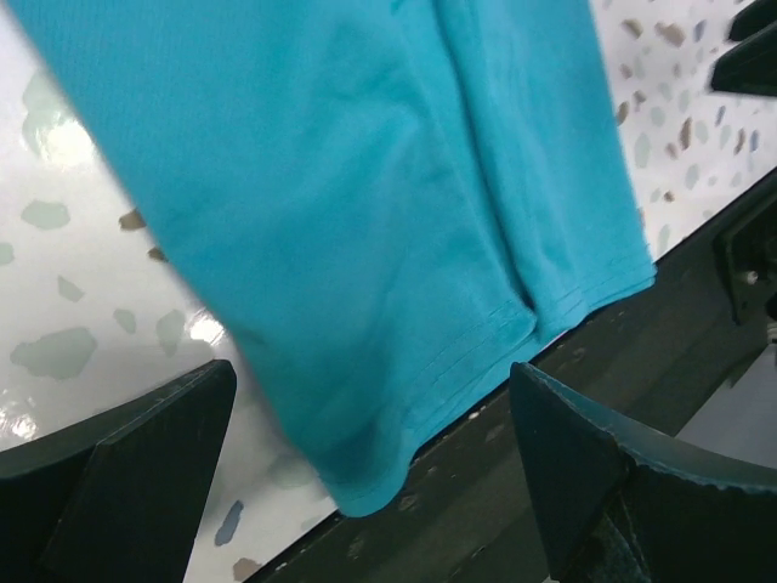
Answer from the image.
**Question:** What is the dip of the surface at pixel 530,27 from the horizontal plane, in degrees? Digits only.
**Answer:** 2

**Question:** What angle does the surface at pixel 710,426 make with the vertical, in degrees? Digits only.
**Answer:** 90

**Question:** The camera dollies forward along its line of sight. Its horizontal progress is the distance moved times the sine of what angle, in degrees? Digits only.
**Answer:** 30

